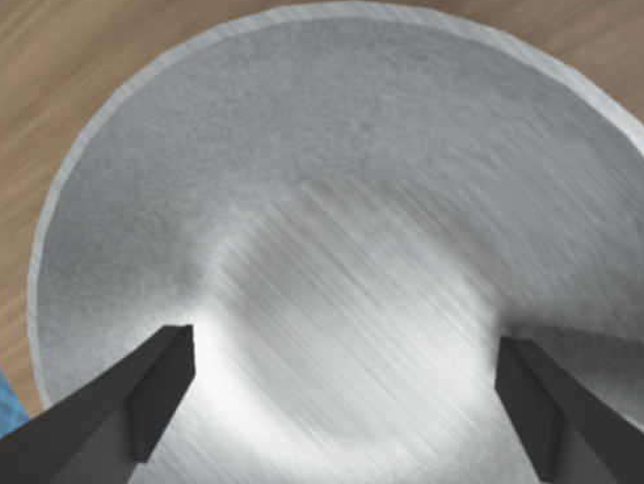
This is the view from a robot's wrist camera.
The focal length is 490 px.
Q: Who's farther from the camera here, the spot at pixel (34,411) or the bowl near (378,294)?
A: The spot at pixel (34,411)
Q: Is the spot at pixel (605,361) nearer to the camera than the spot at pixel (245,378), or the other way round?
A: The spot at pixel (605,361)
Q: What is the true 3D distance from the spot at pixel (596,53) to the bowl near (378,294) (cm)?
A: 8 cm
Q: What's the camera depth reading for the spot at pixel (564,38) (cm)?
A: 12 cm
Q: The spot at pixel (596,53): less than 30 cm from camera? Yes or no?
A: Yes
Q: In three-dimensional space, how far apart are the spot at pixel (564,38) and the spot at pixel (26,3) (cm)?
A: 16 cm
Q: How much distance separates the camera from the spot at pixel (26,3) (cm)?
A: 16 cm
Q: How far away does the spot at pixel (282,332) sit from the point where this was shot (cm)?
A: 15 cm
